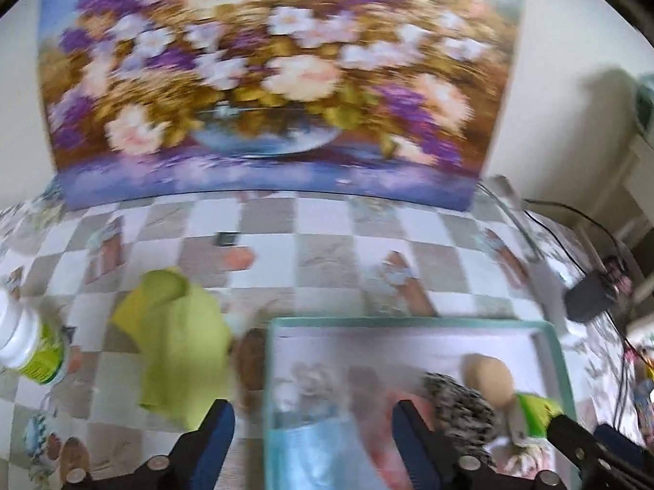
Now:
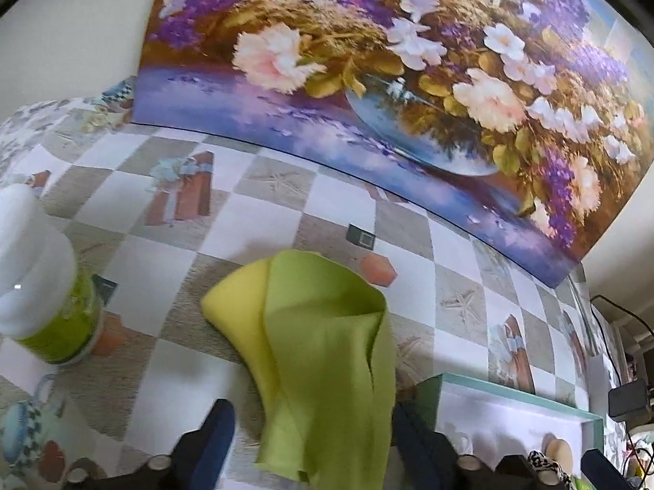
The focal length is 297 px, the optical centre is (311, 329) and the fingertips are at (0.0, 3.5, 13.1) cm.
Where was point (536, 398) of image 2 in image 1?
[429, 320]
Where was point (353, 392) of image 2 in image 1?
[169, 353]
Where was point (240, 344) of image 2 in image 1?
[135, 341]
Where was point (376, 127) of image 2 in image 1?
[223, 146]
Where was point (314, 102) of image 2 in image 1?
[175, 149]
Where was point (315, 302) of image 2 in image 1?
[162, 300]
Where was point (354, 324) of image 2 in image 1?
[169, 307]
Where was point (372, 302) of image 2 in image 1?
[185, 288]
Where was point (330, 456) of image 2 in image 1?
[171, 398]
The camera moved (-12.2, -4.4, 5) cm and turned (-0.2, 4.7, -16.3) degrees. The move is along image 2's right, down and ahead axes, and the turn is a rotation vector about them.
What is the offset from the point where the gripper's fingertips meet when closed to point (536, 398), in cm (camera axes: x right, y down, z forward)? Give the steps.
Same point in image 1: (429, 320)
Lens distortion: too large to triangulate
Depth by eye ≈ 19.3 cm
Right of the camera ≈ 19.1 cm
Down from the camera ≈ 5.9 cm
Offset = (right, down, depth) - fingertips = (19.1, 5.9, 19.3) - (0.0, 3.5, 13.1) = (19.1, 2.4, 6.2) cm
Between the fingers? no
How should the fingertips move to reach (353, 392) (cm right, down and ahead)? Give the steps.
Same point in image 1: (169, 353)
Lens distortion: too large to triangulate
Depth by eye ≈ 12.1 cm
Right of the camera ≈ 1.8 cm
Down from the camera ≈ 2.7 cm
Offset = (right, down, depth) - fingertips = (1.8, 2.7, 12.1) - (0.0, 3.5, 13.1) = (1.8, -0.8, -1.0) cm
Between the fingers? maybe
